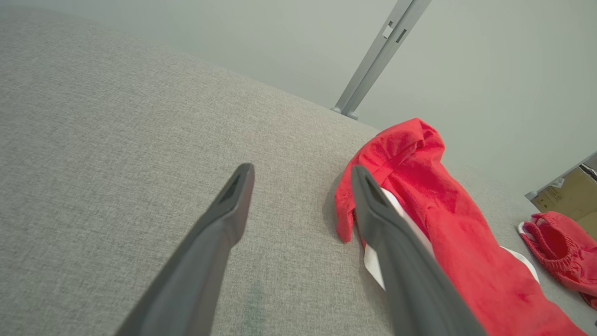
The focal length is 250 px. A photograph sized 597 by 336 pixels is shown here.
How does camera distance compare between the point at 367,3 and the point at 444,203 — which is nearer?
the point at 444,203

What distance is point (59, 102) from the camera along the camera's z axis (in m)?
0.188

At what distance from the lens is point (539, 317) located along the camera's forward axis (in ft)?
0.689

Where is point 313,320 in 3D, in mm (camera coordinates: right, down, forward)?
(10, 102, 164)

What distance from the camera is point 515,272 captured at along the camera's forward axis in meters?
0.231

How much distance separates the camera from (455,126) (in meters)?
0.768

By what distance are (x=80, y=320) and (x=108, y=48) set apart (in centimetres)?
28.5

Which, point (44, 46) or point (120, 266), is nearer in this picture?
point (120, 266)

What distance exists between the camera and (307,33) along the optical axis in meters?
0.572

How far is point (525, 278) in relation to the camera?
8.99 inches

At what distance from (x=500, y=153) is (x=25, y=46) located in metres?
1.163

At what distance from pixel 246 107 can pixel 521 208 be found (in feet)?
1.748

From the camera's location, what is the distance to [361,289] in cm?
19.2

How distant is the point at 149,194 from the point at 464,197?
0.937ft

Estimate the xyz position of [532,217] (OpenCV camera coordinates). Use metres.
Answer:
(0.375, 0.079, 0.382)

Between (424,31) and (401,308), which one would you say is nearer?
(401,308)

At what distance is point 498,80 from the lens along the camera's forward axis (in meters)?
0.667
